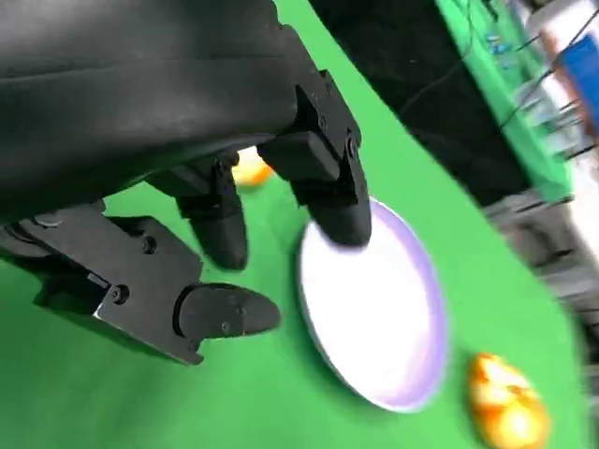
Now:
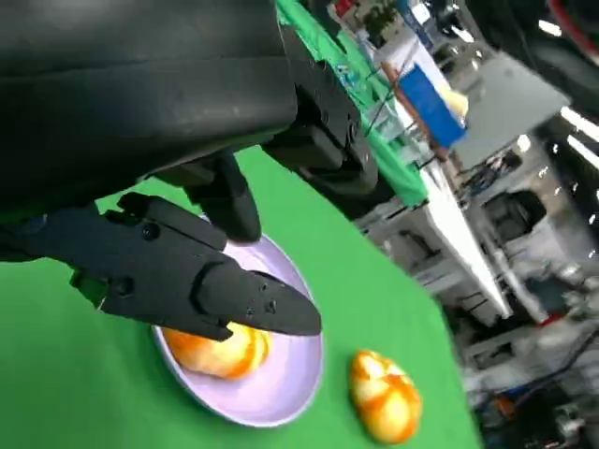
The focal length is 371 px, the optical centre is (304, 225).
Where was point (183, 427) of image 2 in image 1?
[315, 395]
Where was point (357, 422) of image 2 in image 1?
[472, 427]
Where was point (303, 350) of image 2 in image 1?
[426, 342]
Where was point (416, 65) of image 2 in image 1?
[586, 35]
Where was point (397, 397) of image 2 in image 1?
[519, 410]
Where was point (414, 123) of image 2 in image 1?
[568, 105]
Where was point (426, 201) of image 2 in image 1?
[568, 198]
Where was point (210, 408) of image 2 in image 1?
[342, 383]
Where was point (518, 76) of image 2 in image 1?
out of view
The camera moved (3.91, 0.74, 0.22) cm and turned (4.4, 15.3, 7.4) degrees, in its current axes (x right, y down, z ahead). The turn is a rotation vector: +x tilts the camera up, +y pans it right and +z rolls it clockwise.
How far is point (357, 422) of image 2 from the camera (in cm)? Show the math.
In image 1: (472, 427)
Lens distortion: small
With the camera's turn undone = (472, 427) rotated by (-4.4, -15.3, -7.4) degrees = (392, 429)
Disparity in x = 392 - 357 = 35 px
Pixels from centre = 392 - 304 = 88 px
Depth = (focal length * move right - pixels from centre * move ahead) / disparity = (371 * 3.91 - 88 * 0.22) / 35 = (1450.61 - 19.36) / 35 = 1431.25 / 35 = 40.9 cm
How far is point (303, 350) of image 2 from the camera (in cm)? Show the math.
In image 1: (426, 342)
Lens distortion: small
With the camera's turn undone = (426, 342) rotated by (-4.4, -15.3, -7.4) degrees = (340, 357)
Disparity in x = 340 - 303 = 37 px
Pixels from centre = 340 - 304 = 36 px
Depth = (focal length * move right - pixels from centre * move ahead) / disparity = (371 * 3.91 - 36 * 0.22) / 37 = (1450.61 - 7.92) / 37 = 1442.69 / 37 = 39.0 cm
